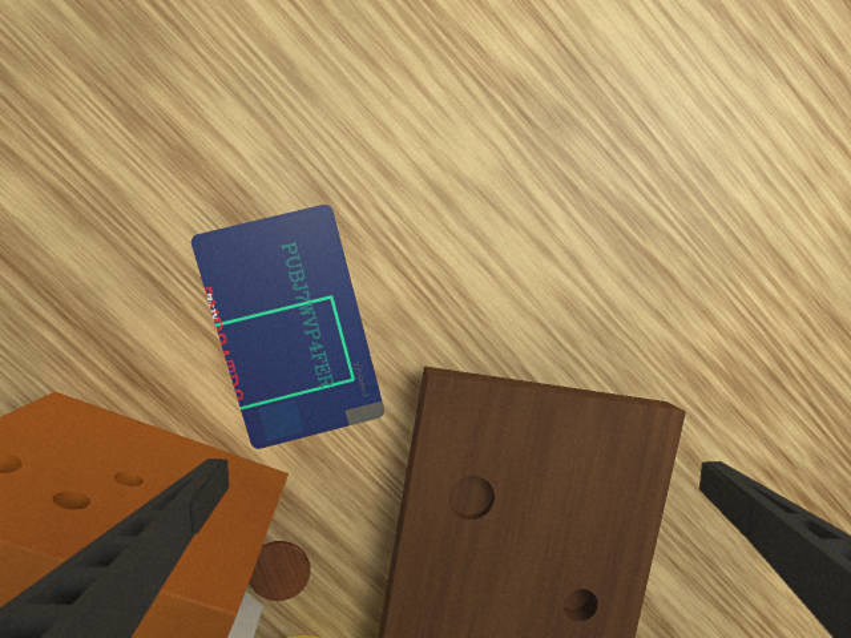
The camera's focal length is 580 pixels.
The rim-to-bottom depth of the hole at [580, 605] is 0.8 cm.
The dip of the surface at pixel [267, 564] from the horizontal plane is 0 degrees.
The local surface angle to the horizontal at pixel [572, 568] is 0 degrees.
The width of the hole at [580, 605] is 1.4 cm.
